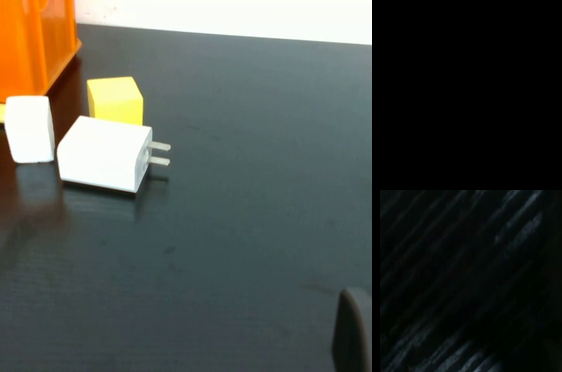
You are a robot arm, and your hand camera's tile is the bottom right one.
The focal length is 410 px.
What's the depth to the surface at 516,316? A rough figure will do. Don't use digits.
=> twelve centimetres
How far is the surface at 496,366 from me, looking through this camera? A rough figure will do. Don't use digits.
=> twelve centimetres
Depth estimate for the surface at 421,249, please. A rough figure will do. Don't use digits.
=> eleven centimetres
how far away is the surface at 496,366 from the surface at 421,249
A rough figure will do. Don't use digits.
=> four centimetres
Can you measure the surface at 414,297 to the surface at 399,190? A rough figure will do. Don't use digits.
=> three centimetres
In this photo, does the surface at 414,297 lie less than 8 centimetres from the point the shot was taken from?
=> nope
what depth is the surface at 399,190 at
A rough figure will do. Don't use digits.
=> eleven centimetres
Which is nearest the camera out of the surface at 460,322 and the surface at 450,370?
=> the surface at 450,370
